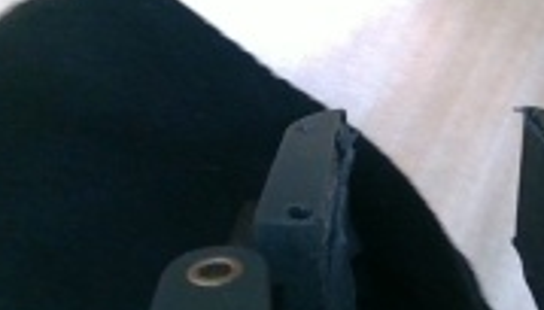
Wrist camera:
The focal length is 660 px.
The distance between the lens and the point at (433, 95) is 15.4 centimetres.
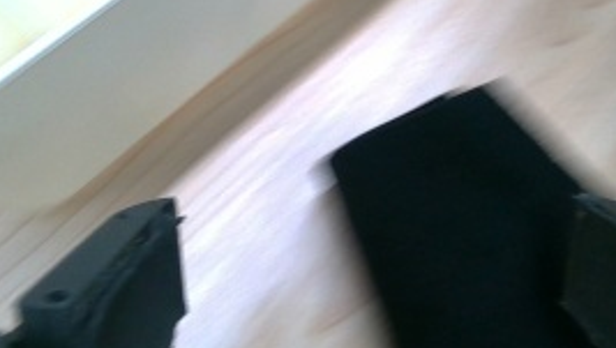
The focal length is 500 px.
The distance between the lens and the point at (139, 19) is 13.2 centimetres.
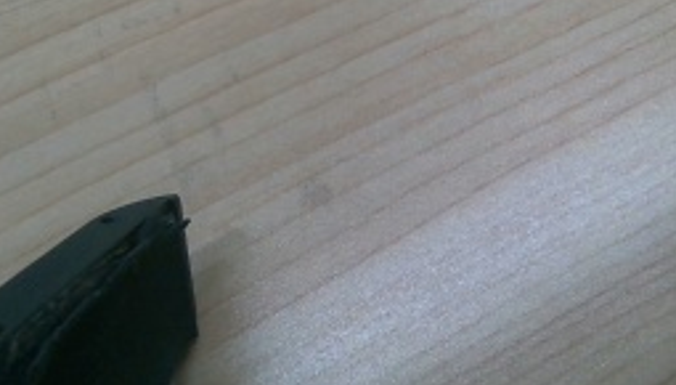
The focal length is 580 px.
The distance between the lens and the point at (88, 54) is 12.7 centimetres.
